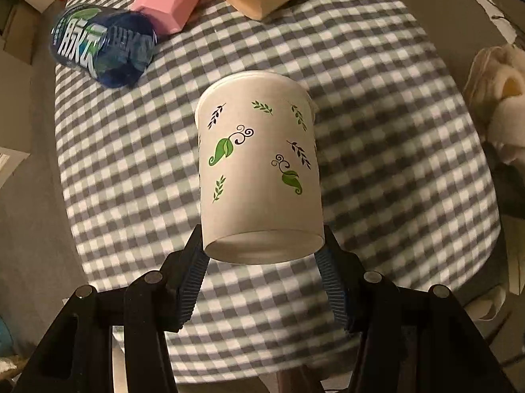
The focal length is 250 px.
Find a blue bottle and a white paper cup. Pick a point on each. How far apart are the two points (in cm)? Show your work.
Blue bottle: pixel (110, 44), depth ~ 13.6 cm
White paper cup: pixel (260, 202), depth ~ 8.6 cm
Gap across the image ~ 15.0 cm
Depth gap = 13.6 - 8.6 = 5.0 cm
Total distance = sqrt(gap across the image**2 + depth gap**2) = sqrt(15.0**2 + 5.0**2) = 15.8 cm
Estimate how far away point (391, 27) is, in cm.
17.3
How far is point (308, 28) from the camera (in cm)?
18.2
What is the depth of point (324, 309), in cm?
15.4
